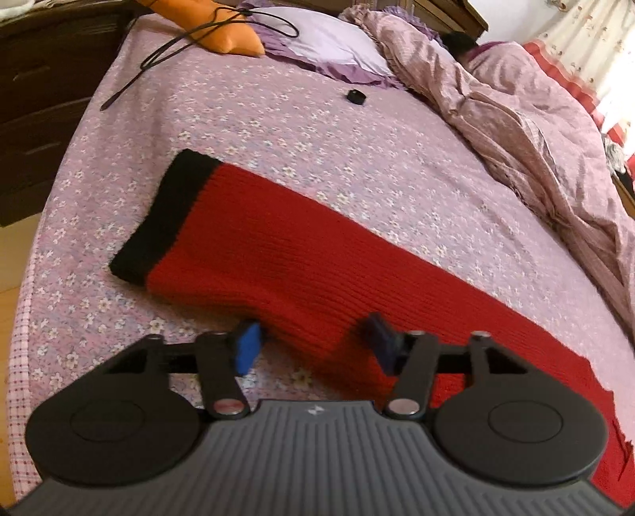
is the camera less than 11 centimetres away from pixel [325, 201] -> Nope
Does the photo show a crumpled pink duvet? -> Yep
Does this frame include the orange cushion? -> Yep
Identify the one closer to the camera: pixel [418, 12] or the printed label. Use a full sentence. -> I don't see the printed label anywhere in the frame.
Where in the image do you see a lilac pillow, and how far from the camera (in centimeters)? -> [329, 40], 53.0 centimetres
